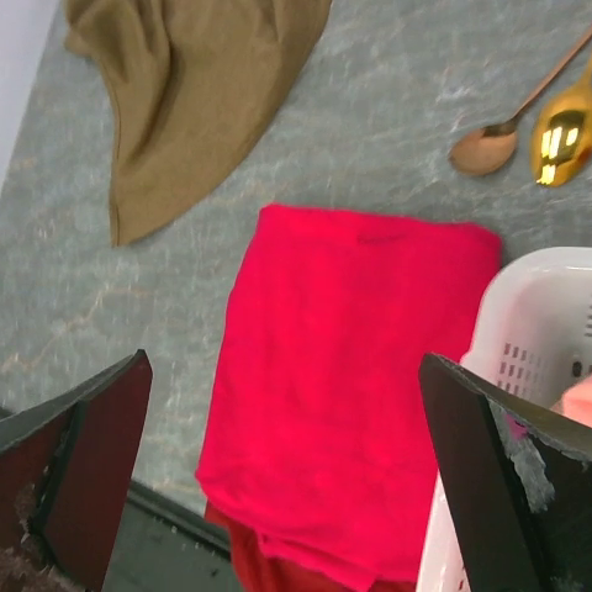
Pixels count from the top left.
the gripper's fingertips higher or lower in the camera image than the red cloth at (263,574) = higher
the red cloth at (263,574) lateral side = left
